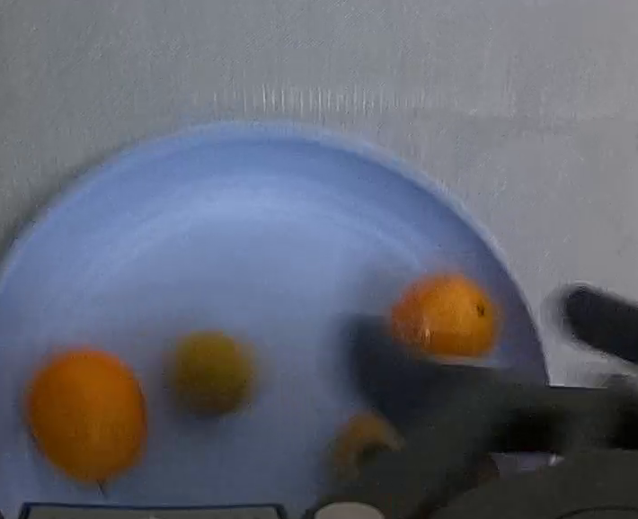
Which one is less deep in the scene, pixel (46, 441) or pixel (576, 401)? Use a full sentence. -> Measured from the camera, the closer of pixel (46, 441) and pixel (576, 401) is pixel (576, 401).
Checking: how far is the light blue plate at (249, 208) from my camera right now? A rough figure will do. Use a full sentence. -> In camera coordinates, the light blue plate at (249, 208) has a depth of 23 centimetres.
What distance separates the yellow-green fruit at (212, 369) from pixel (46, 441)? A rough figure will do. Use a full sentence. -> Measured in 3D, the distance from the yellow-green fruit at (212, 369) to pixel (46, 441) is 6 centimetres.
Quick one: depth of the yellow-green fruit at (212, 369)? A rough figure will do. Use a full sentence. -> Judging by eye, the yellow-green fruit at (212, 369) is 21 centimetres from the camera.
